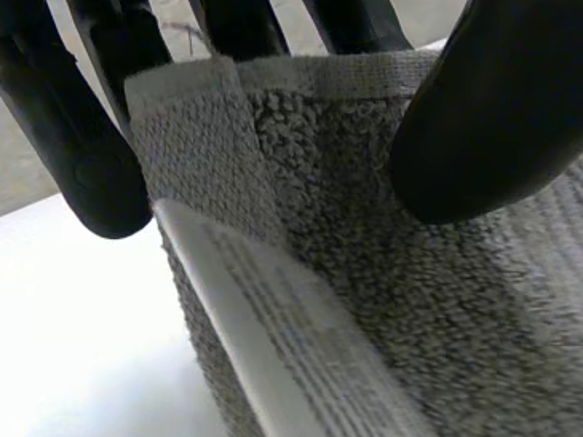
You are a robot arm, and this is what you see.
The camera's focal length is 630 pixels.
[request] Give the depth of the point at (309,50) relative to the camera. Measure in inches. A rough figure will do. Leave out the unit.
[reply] 24
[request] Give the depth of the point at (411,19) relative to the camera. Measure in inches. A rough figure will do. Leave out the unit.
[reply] 25
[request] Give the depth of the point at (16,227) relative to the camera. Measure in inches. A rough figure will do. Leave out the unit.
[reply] 20
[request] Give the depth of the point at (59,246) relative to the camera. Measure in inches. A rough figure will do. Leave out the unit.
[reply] 16
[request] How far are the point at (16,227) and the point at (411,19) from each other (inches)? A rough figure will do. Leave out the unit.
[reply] 17
